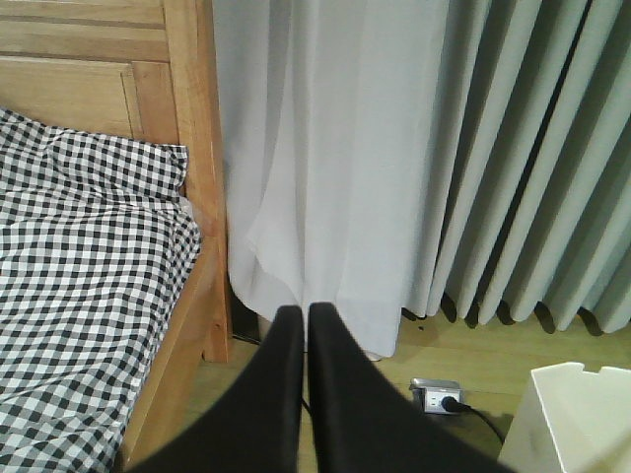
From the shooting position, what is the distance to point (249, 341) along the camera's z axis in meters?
1.315

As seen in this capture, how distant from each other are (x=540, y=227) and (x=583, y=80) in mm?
393

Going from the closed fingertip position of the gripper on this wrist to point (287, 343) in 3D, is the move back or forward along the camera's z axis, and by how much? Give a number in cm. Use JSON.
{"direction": "back", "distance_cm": 2.4}

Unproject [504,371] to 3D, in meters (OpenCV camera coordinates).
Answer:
(0.519, 0.405, 1.284)

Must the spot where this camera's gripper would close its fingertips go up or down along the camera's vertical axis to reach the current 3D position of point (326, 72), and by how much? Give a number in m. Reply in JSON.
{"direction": "up", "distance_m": 0.290}

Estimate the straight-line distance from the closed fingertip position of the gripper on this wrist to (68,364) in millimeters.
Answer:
579

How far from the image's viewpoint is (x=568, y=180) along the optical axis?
114.0 centimetres

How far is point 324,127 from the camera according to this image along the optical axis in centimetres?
93.9

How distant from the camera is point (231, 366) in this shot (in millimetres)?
1250

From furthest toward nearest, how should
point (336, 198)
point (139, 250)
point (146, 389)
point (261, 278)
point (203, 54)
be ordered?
point (261, 278) > point (336, 198) > point (203, 54) > point (139, 250) > point (146, 389)

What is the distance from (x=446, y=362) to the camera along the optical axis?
1.299 meters

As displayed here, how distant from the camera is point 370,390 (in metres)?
0.080

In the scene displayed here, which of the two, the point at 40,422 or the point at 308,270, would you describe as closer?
the point at 40,422

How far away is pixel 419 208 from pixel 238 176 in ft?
1.295

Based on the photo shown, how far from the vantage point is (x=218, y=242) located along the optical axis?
102.8 centimetres

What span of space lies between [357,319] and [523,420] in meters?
0.514

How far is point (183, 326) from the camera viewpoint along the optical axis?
826 millimetres

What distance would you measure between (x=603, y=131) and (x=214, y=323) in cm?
96.4

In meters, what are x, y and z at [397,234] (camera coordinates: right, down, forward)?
(0.203, 0.040, 1.067)

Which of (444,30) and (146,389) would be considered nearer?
(146,389)

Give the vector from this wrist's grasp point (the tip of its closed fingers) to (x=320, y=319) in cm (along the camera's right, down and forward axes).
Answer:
(0.3, -0.7, -1.2)

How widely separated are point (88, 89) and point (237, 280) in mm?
495

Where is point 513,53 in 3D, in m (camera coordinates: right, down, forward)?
(0.409, -0.319, 0.968)

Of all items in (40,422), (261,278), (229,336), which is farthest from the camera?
(229,336)

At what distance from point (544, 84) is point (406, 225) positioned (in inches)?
15.50

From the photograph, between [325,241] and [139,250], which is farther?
[325,241]

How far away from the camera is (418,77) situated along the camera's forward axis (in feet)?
2.986
